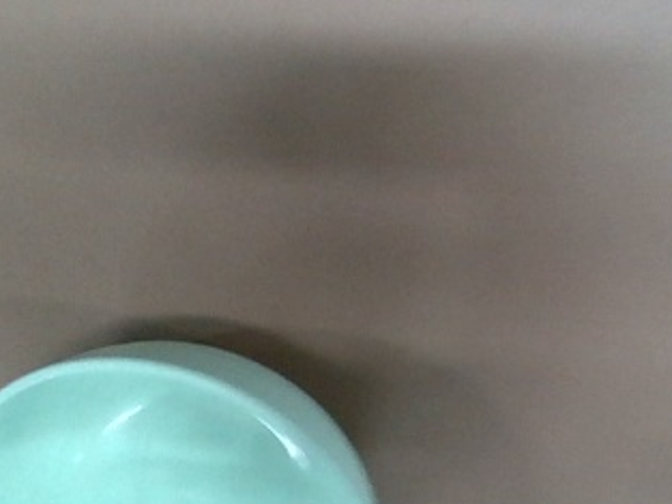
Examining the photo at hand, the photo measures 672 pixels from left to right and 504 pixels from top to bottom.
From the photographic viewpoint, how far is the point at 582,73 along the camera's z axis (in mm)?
219

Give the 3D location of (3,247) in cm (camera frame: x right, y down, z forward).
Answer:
(-10.6, -0.1, 27.6)

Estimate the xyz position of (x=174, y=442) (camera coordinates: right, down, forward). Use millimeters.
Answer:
(-53, 63, 274)

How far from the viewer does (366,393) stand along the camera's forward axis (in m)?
0.26

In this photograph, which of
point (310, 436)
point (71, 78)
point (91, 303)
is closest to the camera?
point (310, 436)

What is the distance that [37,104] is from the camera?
0.844ft

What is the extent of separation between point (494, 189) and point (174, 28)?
0.10 meters

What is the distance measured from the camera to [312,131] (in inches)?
9.47

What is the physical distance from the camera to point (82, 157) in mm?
259

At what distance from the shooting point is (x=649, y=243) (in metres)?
0.23

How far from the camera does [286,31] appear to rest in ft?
0.77

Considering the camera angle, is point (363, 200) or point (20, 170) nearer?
point (363, 200)

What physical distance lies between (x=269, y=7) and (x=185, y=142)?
46mm

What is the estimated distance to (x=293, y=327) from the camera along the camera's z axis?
0.26 m

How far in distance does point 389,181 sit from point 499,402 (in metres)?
0.08

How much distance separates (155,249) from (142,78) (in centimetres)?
5.2

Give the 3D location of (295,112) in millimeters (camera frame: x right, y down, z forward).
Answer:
(-11, -39, 240)

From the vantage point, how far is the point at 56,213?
26.7 centimetres

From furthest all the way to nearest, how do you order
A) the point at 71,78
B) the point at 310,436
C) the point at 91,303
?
the point at 91,303 → the point at 71,78 → the point at 310,436

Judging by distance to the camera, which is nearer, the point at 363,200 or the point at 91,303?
the point at 363,200

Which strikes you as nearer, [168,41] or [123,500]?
[168,41]

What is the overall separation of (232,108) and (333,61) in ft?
0.11
